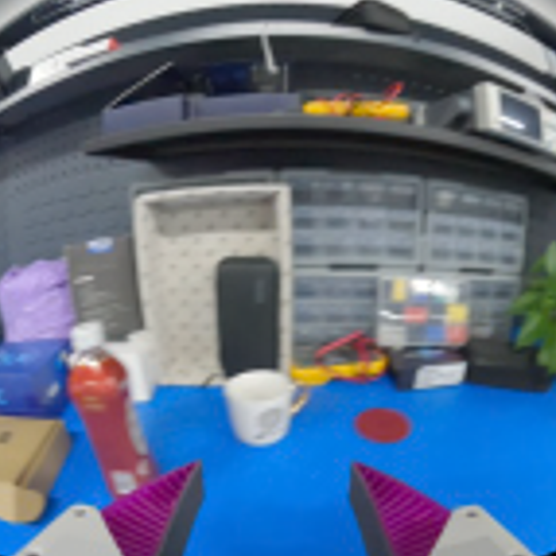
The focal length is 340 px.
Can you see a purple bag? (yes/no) yes
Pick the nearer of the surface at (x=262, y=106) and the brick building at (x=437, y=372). not found
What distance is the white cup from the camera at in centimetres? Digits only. 40.6
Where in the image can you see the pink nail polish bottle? pink nail polish bottle not found
